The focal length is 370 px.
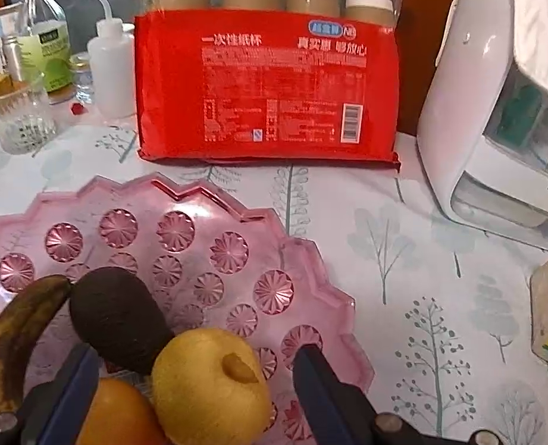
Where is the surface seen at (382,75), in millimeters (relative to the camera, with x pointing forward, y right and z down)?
(352, 121, -154)

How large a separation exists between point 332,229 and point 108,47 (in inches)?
12.76

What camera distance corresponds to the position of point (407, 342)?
276mm

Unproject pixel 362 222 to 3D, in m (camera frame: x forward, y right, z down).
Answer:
(0.359, 0.090, -0.001)

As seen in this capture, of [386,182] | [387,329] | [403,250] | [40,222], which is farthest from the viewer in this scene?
[386,182]

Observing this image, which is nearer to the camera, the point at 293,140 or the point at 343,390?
the point at 343,390

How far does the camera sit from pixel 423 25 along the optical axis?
405 millimetres

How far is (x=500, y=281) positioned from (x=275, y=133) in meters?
0.29

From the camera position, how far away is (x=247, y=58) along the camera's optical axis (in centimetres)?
31.5

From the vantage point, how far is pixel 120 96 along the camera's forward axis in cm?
40.8

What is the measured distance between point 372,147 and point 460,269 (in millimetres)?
159

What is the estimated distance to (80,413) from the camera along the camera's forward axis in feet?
0.25

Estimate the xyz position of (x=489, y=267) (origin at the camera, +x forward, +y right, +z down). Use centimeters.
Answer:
(35.2, 24.4, 4.2)

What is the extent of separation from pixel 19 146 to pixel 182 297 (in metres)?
0.30

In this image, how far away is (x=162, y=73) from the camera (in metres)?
0.31

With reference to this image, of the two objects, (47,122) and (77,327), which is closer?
(77,327)

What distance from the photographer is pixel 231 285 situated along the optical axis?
25.0 centimetres

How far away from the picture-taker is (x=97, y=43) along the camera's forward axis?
14.13 inches

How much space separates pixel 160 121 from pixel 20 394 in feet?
0.88

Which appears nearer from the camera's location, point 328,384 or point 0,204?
point 328,384

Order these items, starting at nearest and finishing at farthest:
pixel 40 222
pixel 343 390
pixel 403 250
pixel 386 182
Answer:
pixel 343 390, pixel 40 222, pixel 403 250, pixel 386 182

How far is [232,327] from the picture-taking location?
24.0 cm

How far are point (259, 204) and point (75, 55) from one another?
35.3 cm
